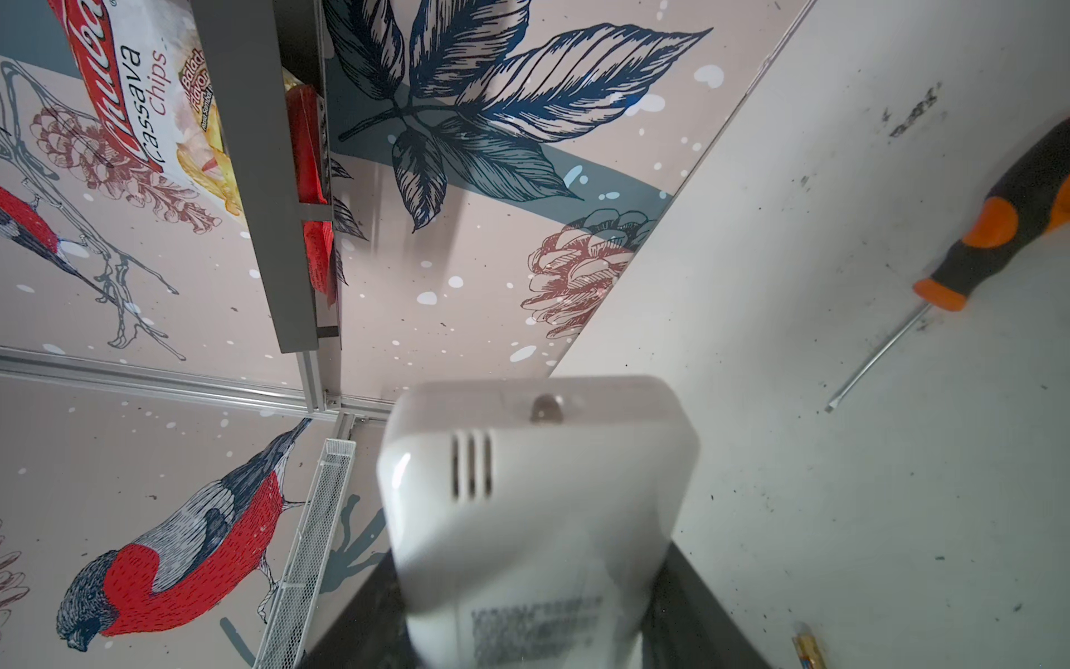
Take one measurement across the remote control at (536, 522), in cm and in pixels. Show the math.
True size ≈ 5.2 cm
Endpoints: (386, 522), (675, 522)
Apparent size = 675 - 386 = 289 px
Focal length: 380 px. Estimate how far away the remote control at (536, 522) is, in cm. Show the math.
Distance = focal length · true size / apparent size = 380 · 5.2 / 289 = 6.8 cm
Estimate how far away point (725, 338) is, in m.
0.31
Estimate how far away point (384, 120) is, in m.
0.40
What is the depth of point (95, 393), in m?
0.69
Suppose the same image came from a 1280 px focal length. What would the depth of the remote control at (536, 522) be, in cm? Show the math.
Distance = focal length · true size / apparent size = 1280 · 5.2 / 289 = 23.0 cm
